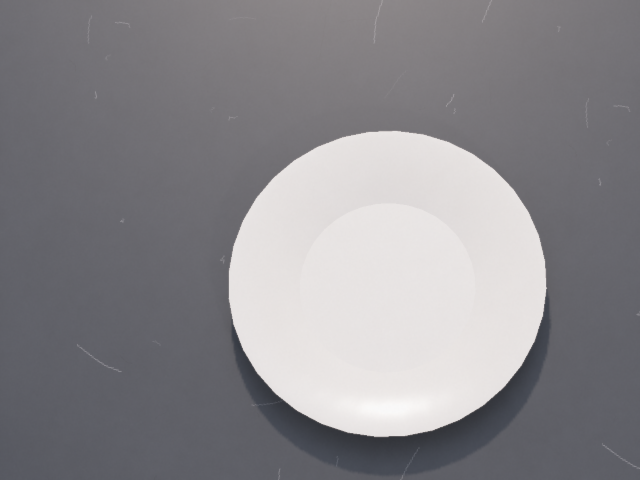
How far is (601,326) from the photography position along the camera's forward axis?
2.918 feet

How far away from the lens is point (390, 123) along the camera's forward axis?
3.040ft

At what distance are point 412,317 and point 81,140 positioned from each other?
189 millimetres

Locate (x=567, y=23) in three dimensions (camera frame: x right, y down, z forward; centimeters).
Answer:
(12.3, -10.8, 93.6)

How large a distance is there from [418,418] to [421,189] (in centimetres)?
11.4

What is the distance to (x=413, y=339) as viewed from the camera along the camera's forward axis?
2.918ft

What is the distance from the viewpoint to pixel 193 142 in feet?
3.053

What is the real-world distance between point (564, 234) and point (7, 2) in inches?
12.07

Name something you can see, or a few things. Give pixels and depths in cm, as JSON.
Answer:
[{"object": "plate", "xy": [387, 283], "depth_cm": 89.8}]

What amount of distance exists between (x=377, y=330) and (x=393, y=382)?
2.7cm

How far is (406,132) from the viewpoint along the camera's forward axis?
908mm

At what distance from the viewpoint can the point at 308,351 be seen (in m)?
0.887

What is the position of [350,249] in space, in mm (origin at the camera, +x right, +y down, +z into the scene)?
(15, 5, 905)

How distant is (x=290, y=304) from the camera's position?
896 millimetres

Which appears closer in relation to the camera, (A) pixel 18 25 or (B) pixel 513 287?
(B) pixel 513 287

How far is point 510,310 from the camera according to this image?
2.895ft
